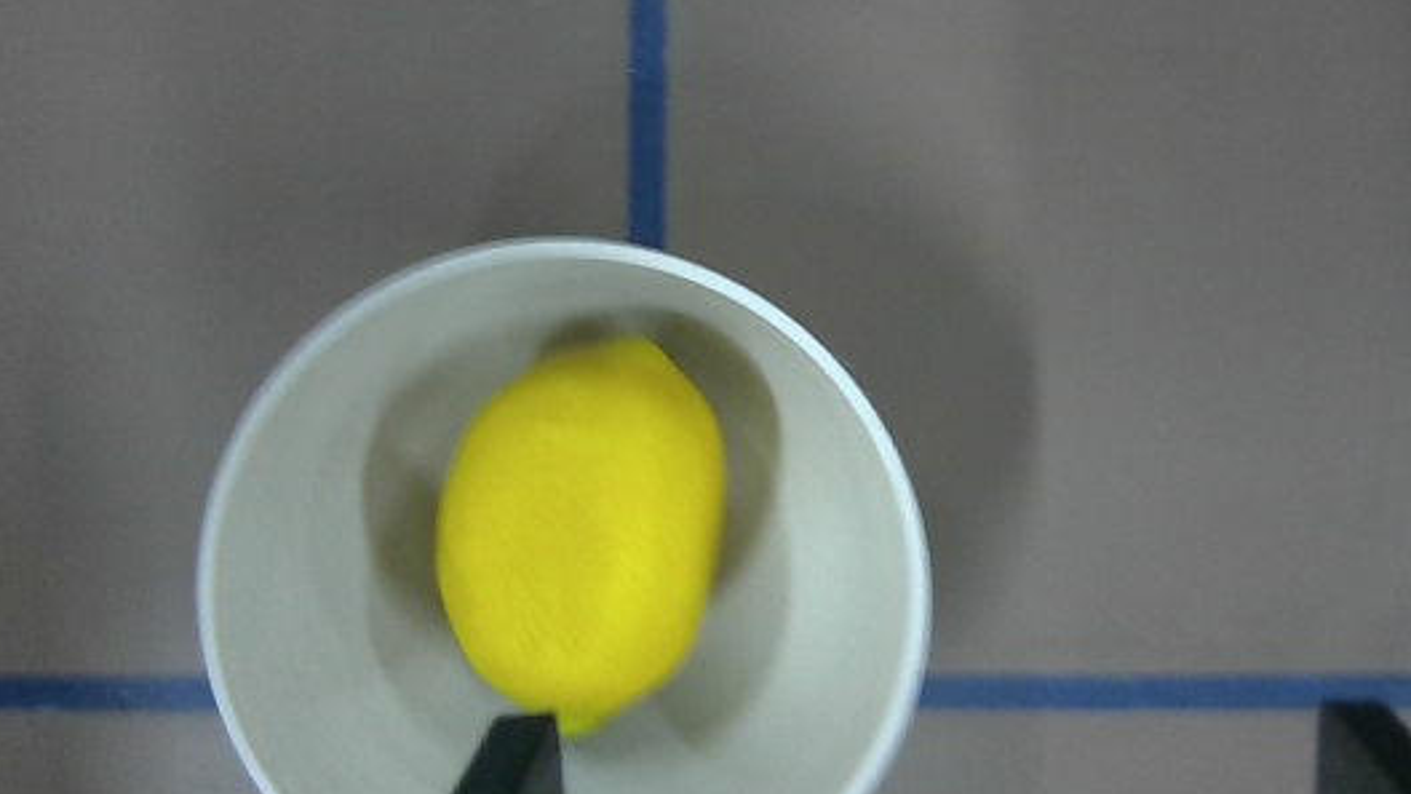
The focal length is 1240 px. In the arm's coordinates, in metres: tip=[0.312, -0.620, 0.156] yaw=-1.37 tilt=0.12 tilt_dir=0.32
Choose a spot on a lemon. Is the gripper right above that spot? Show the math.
Lemon: at (586, 477)
Spot straight below the gripper: (906, 573)
Error right in the image ≈ -0.068 m
Error up in the image ≈ 0.020 m
Image right, in the arm's axes = (cos(yaw), sin(yaw)) = (cos(-1.37), sin(-1.37)) = (0.199, -0.980)
Image up, in the arm's axes = (-sin(yaw), cos(yaw)) = (0.980, 0.199)
Move = error right × image right + error up × image up = -0.068 × (0.199, -0.980) + 0.020 × (0.980, 0.199) = (0.006, 0.071) m
Target = tip + move = (0.312, -0.620) + (0.006, 0.071) = (0.318, -0.549) m
Distance to move = √(0.006² + 0.071²) = 0.071 m
Lined up (within 0.02 m)? 0.071 ≥ 0.02, so no
